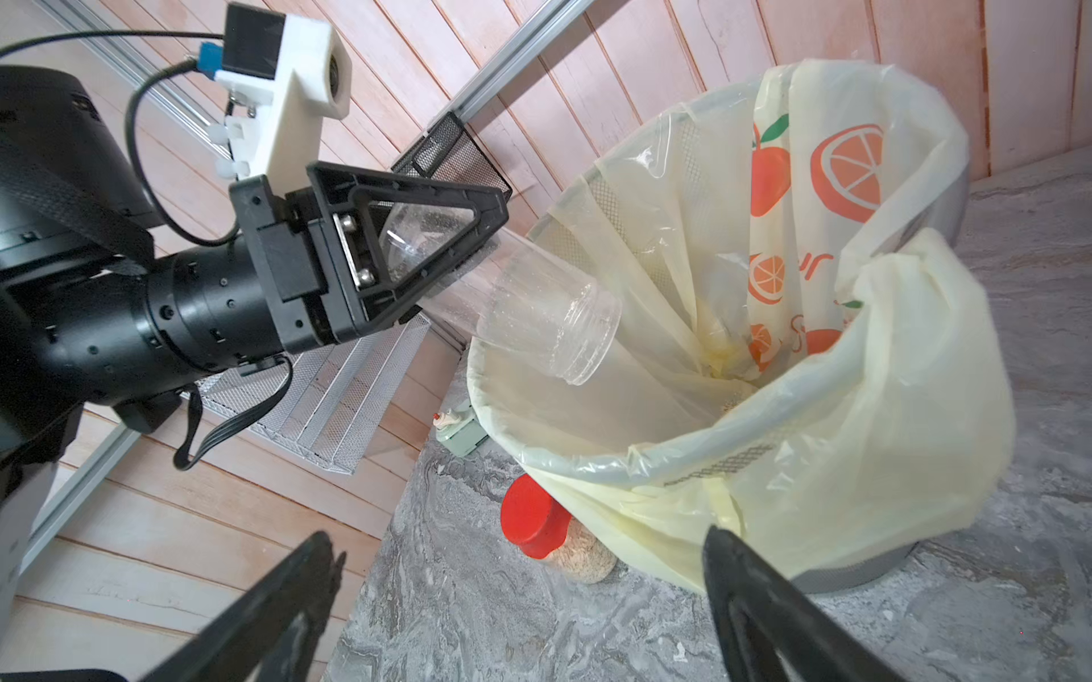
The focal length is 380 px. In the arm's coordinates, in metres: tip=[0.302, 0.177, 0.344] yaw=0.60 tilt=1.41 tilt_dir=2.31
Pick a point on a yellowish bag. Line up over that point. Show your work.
Yellowish bag: at (851, 460)
Where the gripper would land: below the image
Gap right in the image ≈ 0.074 m
Gap up in the image ≈ 0.027 m
Image right, in the arm's axes = (cos(yaw), sin(yaw)) = (cos(0.60), sin(0.60)) = (0.825, 0.565)
Image up, in the arm's axes = (-sin(yaw), cos(yaw)) = (-0.565, 0.825)
Move = gap right × image right + gap up × image up = 0.074 × (0.825, 0.565) + 0.027 × (-0.565, 0.825) = (0.046, 0.064) m
Target = tip + move = (0.302, 0.177) + (0.046, 0.064) = (0.348, 0.241) m
Distance to move = √(0.046² + 0.064²) = 0.079 m
Lined up already (within 0.02 m)? 0.079 ≥ 0.02, so no
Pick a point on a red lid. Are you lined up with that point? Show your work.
Red lid: at (532, 515)
Where the gripper would land: below the image
Gap right in the image ≈ -0.158 m
Gap up in the image ≈ 0.142 m
Image right, in the arm's axes = (cos(yaw), sin(yaw)) = (cos(0.60), sin(0.60)) = (0.825, 0.565)
Image up, in the arm's axes = (-sin(yaw), cos(yaw)) = (-0.565, 0.825)
Move = gap right × image right + gap up × image up = -0.158 × (0.825, 0.565) + 0.142 × (-0.565, 0.825) = (-0.211, 0.028) m
Target = tip + move = (0.302, 0.177) + (-0.211, 0.028) = (0.091, 0.205) m
Distance to move = √((-0.211)² + 0.028²) = 0.213 m
Lined up (within 0.02 m)? 0.213 ≥ 0.02, so no
